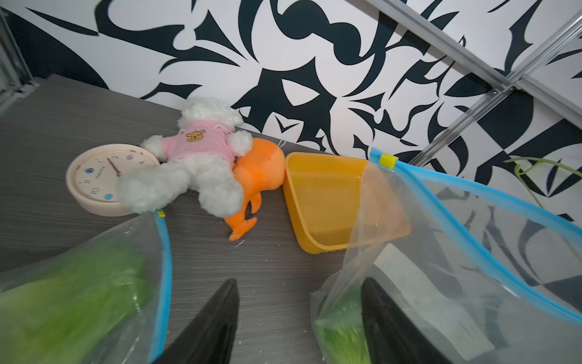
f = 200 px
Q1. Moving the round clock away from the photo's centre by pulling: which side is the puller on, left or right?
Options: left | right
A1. left

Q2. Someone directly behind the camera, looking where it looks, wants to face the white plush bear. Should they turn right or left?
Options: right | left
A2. left

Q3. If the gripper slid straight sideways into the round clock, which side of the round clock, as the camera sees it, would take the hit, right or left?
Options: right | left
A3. right

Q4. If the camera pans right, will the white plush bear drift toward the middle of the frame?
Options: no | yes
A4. no

